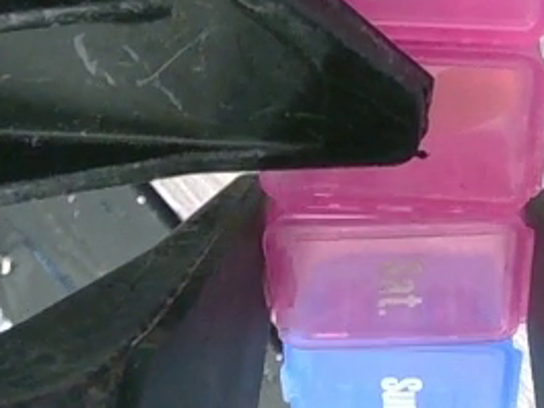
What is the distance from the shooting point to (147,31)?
0.104 m

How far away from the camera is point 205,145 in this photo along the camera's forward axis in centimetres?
11.4

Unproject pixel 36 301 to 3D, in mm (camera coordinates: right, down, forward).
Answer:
(-95, 39, 393)

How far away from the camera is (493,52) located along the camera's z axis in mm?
108

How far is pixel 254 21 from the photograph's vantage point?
0.101 m

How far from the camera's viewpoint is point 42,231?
1.246 feet

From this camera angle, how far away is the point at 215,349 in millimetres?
107

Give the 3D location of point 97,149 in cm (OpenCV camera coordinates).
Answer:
(-2.1, -0.7, 11.5)

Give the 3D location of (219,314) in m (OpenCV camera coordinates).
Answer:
(-0.006, 0.013, 0.108)

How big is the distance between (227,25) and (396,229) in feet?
0.141

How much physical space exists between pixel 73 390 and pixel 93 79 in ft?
0.170

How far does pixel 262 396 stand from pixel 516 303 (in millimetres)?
211

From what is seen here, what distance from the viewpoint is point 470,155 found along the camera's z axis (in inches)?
4.68

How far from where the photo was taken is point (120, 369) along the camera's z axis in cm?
7.7

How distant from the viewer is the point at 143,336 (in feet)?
0.281

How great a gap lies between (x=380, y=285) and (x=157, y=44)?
5.2cm

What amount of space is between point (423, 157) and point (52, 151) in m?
0.047

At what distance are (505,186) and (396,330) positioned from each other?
0.104 feet
